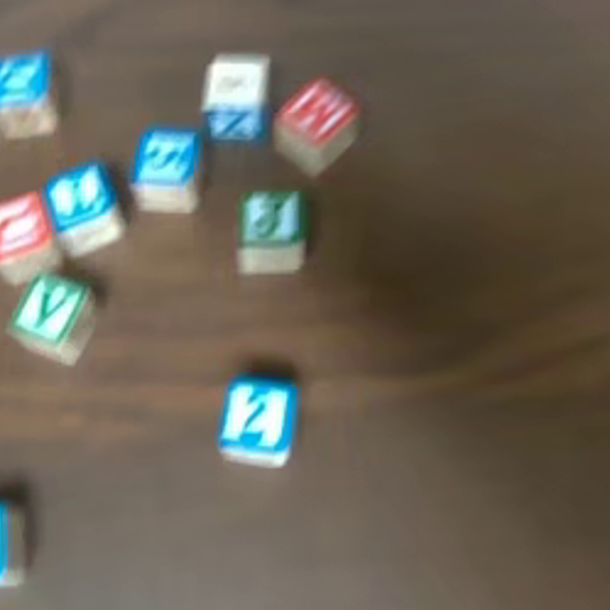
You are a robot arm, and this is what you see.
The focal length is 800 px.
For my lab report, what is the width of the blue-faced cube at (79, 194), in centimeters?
Maybe 3.5 cm.
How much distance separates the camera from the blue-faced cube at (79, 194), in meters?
It's 0.407 m away.
